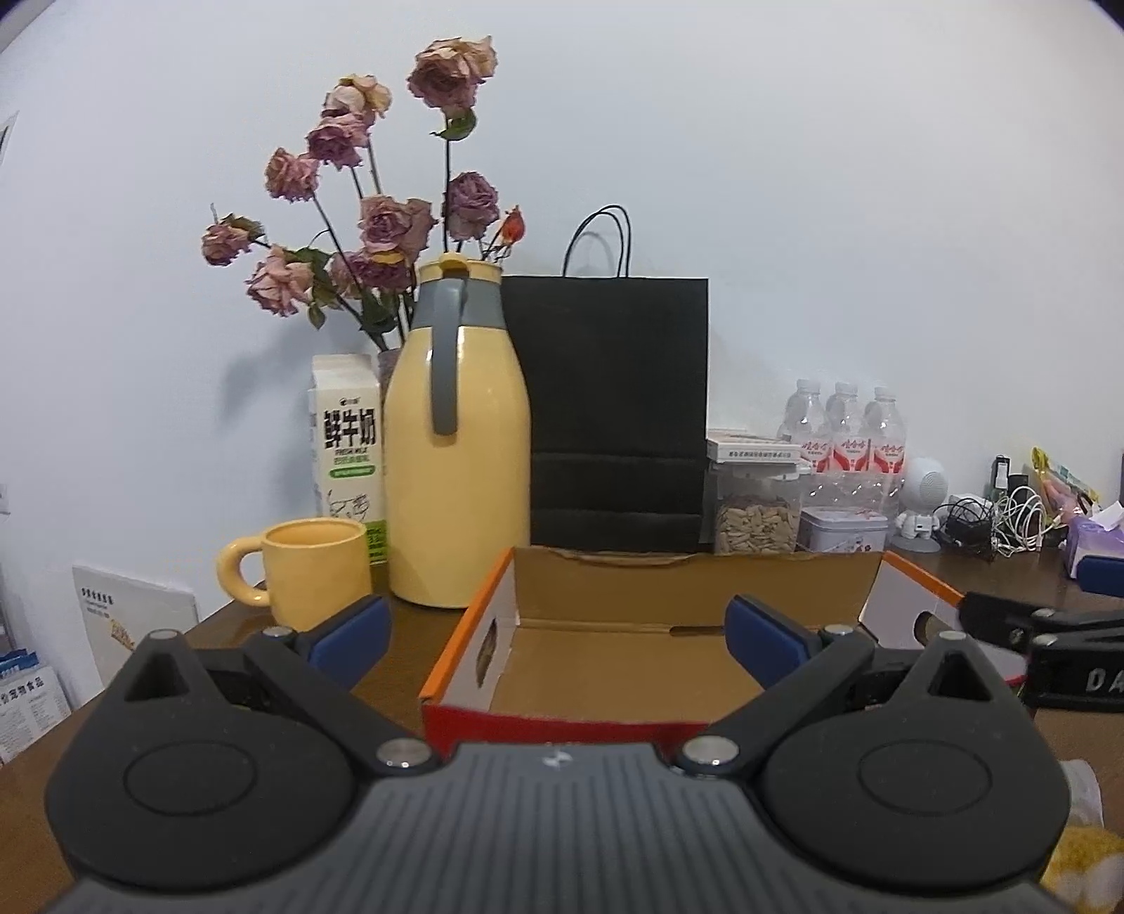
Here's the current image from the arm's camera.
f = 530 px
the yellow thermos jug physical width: 13.3 cm
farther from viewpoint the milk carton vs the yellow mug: the milk carton
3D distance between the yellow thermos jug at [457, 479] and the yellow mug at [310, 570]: 14.4 cm
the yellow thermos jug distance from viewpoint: 43.4 cm
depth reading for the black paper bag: 57.0 cm
